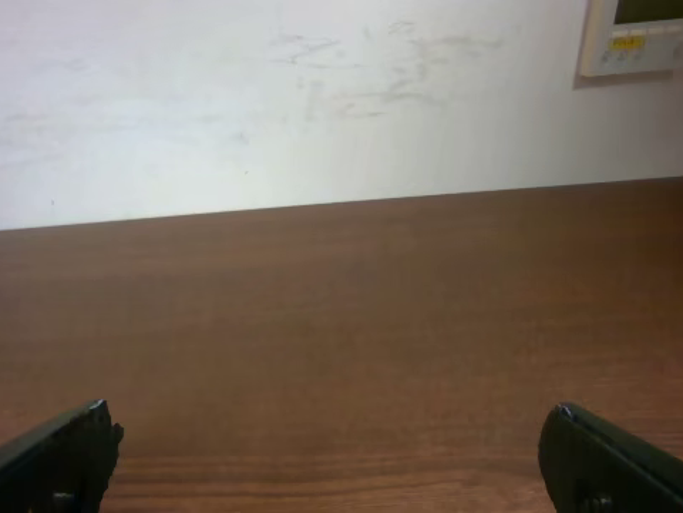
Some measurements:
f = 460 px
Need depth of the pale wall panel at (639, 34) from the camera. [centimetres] 53.4
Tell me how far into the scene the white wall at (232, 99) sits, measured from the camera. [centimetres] 55.6
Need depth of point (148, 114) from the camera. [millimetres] 557
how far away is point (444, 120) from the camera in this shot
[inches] 23.0
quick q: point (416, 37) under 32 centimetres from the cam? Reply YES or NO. NO
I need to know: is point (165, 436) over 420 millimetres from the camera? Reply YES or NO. NO
